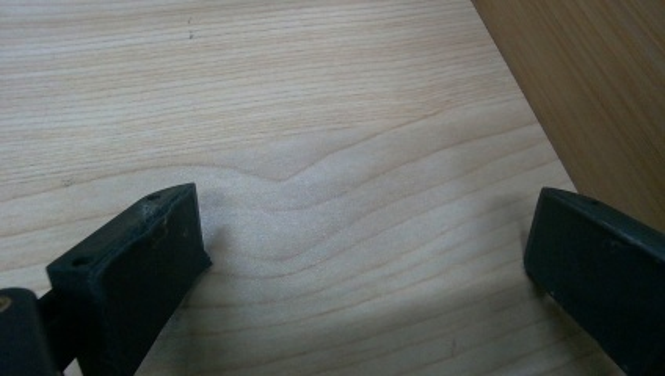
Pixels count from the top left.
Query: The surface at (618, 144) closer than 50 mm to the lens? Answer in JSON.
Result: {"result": false}
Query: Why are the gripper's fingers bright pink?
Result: They aren't pink; the gripper's fingers are black.
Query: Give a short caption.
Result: Gripper over a wooden surface
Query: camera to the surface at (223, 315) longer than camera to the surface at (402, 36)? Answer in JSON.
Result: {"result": false}
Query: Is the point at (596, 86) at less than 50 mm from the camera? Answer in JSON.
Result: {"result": false}
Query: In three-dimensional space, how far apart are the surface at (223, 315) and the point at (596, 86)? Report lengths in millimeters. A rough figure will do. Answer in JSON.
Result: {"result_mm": 135}
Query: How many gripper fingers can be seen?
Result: Two gripper fingers can be seen.
